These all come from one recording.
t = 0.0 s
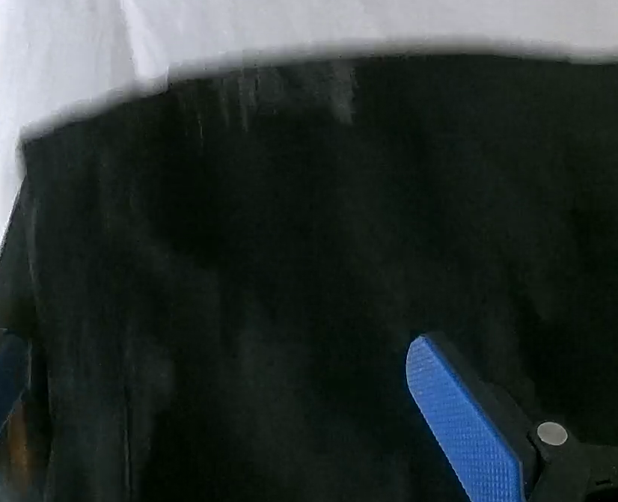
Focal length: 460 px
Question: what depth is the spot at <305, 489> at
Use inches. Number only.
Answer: 7.8

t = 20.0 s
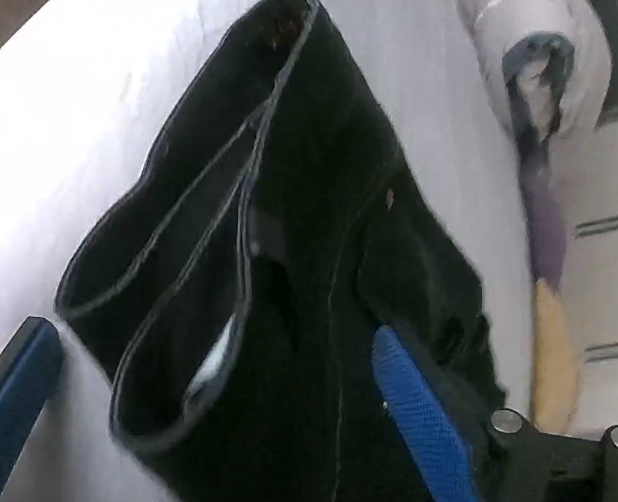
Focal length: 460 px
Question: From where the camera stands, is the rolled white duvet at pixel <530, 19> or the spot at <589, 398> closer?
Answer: rolled white duvet at pixel <530, 19>

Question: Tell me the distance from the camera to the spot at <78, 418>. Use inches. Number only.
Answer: 5.0

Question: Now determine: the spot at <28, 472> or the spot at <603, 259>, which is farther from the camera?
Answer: spot at <603, 259>

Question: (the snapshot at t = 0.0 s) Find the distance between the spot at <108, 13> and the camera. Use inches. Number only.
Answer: 16.5

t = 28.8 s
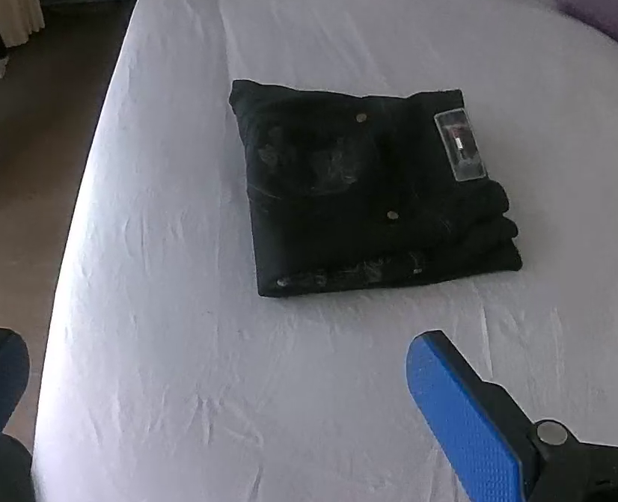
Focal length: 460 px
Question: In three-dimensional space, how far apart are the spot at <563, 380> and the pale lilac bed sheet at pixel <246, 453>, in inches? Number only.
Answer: 9.4

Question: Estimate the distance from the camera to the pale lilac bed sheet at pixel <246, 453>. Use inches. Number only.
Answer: 10.1

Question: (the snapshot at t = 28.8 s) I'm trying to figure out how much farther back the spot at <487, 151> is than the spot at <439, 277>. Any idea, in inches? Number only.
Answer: 4.5

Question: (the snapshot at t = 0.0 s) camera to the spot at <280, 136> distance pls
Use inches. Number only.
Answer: 11.7

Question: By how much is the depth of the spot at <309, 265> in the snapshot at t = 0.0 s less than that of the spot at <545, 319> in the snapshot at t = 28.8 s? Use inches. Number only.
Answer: 3.6

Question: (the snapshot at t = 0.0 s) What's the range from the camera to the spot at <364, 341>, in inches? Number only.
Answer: 9.4

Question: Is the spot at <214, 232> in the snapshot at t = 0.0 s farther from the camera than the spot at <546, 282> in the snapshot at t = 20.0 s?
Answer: No

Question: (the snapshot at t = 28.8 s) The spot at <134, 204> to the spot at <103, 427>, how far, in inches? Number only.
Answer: 7.3

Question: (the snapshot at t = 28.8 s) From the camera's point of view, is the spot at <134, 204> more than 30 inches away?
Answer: No

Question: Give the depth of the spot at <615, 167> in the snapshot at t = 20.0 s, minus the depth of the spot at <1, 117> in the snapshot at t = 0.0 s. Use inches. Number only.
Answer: 92.3

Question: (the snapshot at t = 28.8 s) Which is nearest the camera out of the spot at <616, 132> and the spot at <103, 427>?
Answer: spot at <103, 427>

